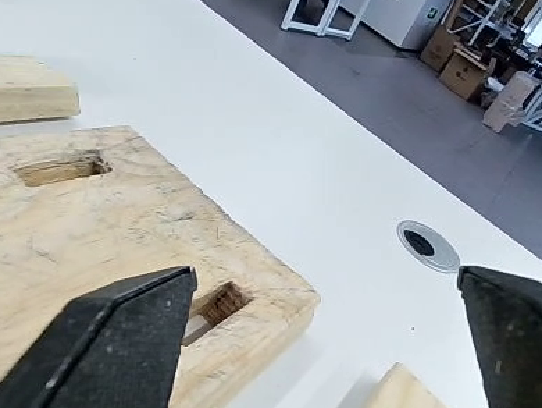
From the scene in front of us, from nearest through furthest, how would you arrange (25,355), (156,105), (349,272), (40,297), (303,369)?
(25,355) < (40,297) < (303,369) < (349,272) < (156,105)

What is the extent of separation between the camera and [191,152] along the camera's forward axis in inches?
11.52

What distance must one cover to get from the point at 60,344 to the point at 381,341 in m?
0.182

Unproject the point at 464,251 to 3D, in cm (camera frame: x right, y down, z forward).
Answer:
(16.0, 3.8, 33.0)

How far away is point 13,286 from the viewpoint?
0.138 meters

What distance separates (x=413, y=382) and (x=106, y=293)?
0.469 feet

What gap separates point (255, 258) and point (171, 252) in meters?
0.037

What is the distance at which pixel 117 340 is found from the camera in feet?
0.232

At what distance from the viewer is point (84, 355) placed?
0.063m

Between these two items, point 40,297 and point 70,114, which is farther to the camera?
point 70,114

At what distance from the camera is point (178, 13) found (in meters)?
0.491

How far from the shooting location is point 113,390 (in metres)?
0.068

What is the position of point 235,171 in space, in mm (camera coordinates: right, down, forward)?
(-23, -21, 294)

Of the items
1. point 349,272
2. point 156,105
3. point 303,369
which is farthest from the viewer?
point 156,105

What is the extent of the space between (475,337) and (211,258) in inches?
4.63

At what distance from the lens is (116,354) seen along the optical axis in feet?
0.231

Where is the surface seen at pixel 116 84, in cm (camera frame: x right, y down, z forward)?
(-10.5, -8.1, 32.4)

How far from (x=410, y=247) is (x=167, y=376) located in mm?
251

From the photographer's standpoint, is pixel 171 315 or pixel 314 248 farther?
pixel 314 248

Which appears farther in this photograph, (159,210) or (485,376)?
(159,210)

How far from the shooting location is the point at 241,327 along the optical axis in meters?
0.158

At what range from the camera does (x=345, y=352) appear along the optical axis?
0.199 meters

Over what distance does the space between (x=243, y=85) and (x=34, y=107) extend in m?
0.199
